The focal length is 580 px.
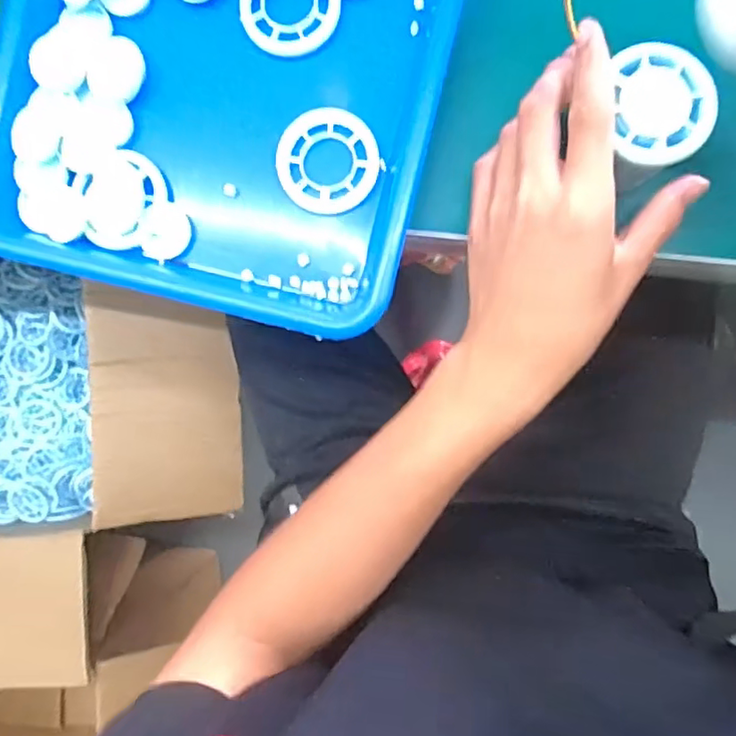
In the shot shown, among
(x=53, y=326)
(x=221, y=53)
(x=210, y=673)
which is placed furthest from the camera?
(x=53, y=326)

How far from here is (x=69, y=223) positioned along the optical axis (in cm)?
34.4

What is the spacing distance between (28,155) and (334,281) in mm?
194

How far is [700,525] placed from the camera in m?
1.116

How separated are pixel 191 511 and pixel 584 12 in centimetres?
65.6

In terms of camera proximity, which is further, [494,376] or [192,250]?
[192,250]

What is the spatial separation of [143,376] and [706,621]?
24.05 inches

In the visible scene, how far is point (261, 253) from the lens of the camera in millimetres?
345

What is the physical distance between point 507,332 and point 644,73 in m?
0.138

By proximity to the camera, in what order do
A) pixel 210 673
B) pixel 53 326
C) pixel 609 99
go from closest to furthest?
1. pixel 609 99
2. pixel 210 673
3. pixel 53 326

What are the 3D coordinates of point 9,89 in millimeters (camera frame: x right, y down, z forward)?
(-209, -162, 341)

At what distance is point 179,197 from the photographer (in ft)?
1.142

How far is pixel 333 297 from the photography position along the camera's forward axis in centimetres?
34.0

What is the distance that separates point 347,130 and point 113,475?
534 mm

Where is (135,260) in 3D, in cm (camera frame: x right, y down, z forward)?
(-13.7, -6.4, 34.5)

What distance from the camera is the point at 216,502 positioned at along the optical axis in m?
0.745

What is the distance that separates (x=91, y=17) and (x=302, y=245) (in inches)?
7.36

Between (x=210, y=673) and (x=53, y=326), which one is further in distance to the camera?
(x=53, y=326)

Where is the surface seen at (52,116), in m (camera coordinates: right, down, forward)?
(-0.185, -0.148, 0.343)

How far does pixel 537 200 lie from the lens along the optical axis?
27.1 cm

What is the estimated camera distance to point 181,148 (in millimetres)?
347

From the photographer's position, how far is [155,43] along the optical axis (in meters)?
0.348
